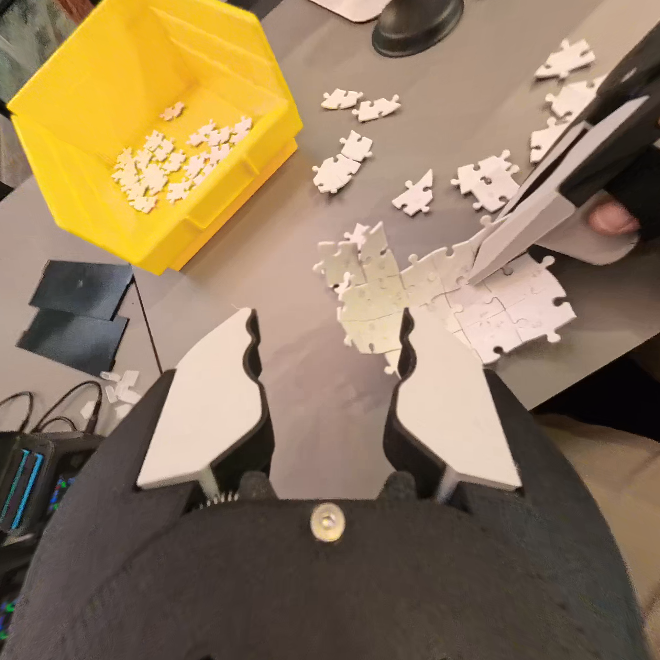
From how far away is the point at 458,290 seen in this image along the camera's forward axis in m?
0.19

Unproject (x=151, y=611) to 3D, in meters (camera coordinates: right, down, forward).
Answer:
(-0.025, 0.040, 0.040)

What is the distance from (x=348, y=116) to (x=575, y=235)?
246mm

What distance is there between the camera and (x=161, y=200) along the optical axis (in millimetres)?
347

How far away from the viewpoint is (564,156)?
15.3 cm

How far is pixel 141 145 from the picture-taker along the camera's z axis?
398mm

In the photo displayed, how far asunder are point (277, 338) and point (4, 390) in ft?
1.34

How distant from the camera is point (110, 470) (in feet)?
0.20

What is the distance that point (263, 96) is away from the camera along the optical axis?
268mm

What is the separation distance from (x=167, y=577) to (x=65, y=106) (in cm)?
53.8

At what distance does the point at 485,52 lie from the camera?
0.25 meters

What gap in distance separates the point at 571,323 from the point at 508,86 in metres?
0.21

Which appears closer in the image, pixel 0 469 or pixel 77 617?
pixel 77 617

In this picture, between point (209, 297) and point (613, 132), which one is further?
point (209, 297)

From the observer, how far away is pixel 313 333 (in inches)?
9.12

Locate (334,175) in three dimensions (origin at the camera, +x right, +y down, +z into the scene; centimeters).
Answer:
(0.5, -14.7, 26.5)

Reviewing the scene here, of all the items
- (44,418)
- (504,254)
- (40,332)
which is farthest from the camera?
(40,332)

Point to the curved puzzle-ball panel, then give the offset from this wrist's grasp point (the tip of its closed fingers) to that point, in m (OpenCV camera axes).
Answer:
(428,300), offset (0.068, -0.010, 0.048)
